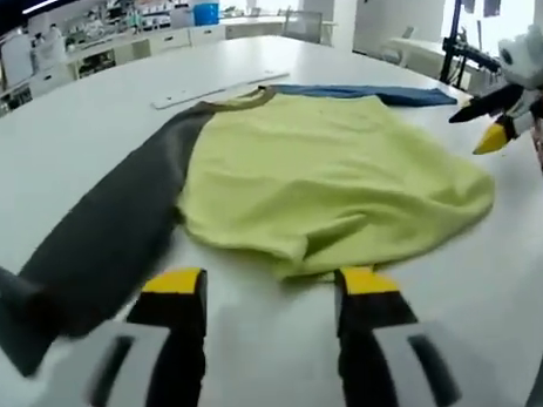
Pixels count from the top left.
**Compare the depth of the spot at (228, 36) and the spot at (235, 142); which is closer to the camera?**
Looks like the spot at (235, 142).

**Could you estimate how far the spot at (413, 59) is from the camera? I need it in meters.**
1.803 m from the camera.

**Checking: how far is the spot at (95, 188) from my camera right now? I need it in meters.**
The depth is 0.216 m.

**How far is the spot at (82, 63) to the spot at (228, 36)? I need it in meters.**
My estimate is 3.131 m.

